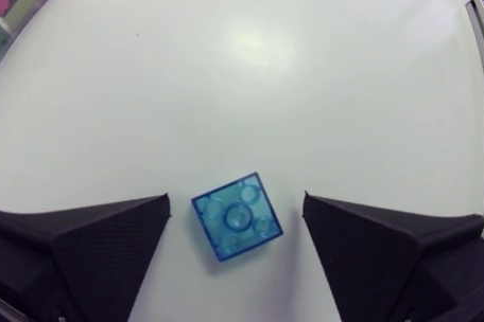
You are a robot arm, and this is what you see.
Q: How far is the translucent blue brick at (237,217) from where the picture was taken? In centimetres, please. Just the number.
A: 10.0
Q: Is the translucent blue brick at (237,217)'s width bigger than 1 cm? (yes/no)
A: yes
